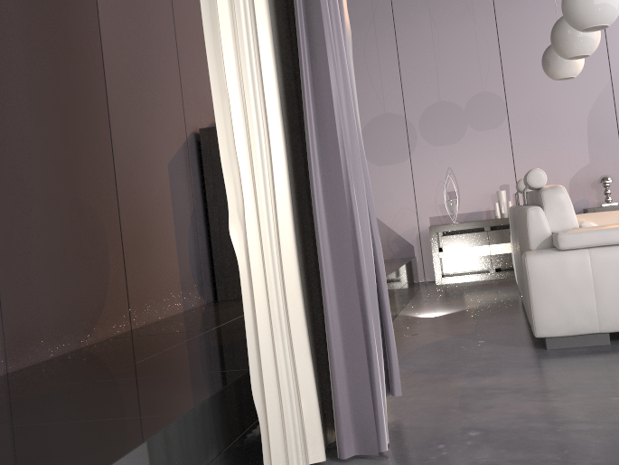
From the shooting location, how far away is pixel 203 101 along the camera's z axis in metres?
5.21

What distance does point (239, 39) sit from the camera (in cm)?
213

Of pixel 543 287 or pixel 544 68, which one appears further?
pixel 544 68

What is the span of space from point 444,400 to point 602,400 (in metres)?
0.56

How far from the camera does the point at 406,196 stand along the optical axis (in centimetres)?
804

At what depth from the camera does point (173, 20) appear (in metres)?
4.82

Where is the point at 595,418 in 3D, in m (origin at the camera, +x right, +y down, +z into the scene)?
(0.89, 0.58, 2.52)

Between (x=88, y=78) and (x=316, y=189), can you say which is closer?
(x=316, y=189)

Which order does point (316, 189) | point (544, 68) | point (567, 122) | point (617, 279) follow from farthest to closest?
1. point (567, 122)
2. point (544, 68)
3. point (617, 279)
4. point (316, 189)

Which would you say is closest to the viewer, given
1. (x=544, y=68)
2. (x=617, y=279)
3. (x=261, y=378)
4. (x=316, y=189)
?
(x=261, y=378)

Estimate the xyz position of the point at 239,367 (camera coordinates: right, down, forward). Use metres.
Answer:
(-0.21, 0.40, 2.43)

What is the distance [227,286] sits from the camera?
4956mm

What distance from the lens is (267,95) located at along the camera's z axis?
92.4 inches

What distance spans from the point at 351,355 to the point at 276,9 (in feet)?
3.61

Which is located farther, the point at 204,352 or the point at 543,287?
the point at 543,287

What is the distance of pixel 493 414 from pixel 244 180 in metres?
1.27

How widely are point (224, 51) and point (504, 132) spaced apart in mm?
6175

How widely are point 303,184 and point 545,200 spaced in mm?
1812

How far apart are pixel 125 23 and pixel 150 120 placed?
53 centimetres

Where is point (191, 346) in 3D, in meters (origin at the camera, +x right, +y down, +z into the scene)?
(-0.45, 0.43, 3.05)

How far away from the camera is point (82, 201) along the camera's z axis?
3.55m

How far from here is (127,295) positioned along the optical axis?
3.89 metres

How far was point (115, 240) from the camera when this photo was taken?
12.5ft
